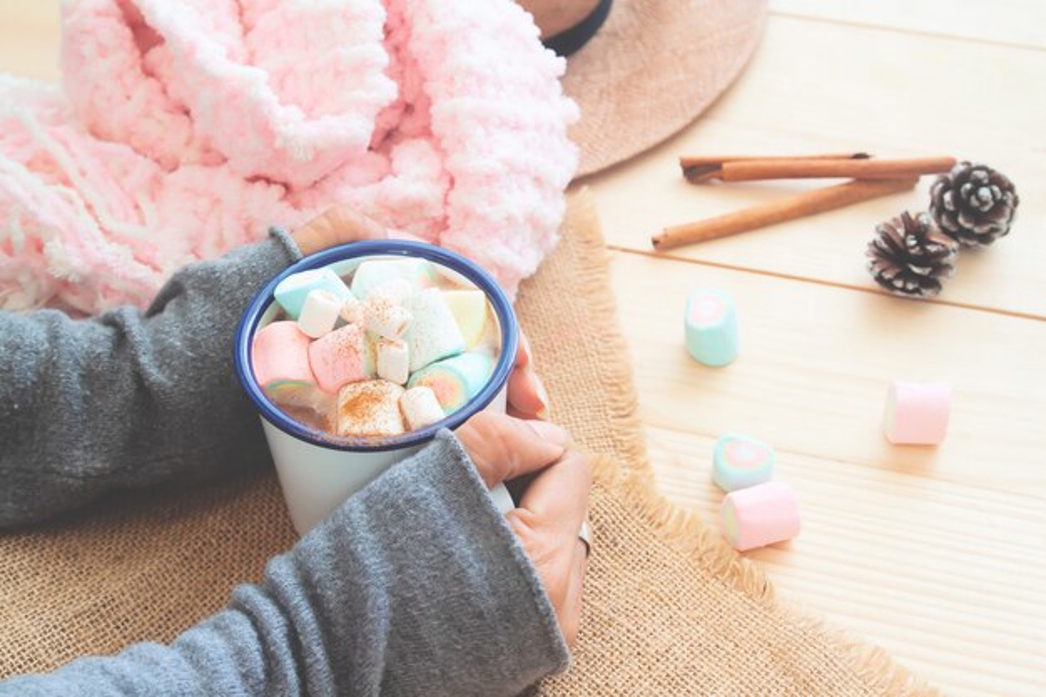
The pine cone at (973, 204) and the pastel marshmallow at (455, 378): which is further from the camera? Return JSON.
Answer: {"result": "pine cone"}
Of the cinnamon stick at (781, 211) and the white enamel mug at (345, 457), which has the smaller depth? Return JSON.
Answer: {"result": "white enamel mug"}
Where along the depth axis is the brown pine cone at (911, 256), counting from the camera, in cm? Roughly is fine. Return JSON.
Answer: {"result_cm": 69}
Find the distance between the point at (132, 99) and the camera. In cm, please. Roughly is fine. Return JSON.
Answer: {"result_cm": 67}
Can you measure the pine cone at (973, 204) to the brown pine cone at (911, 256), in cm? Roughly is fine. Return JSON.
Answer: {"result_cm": 3}
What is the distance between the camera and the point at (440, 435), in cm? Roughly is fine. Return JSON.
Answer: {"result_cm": 55}
